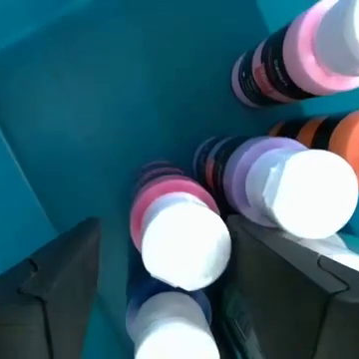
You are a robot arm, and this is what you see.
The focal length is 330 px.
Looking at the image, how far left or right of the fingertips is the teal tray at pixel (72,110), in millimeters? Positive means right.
-50

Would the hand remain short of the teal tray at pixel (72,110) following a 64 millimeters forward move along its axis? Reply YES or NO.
YES

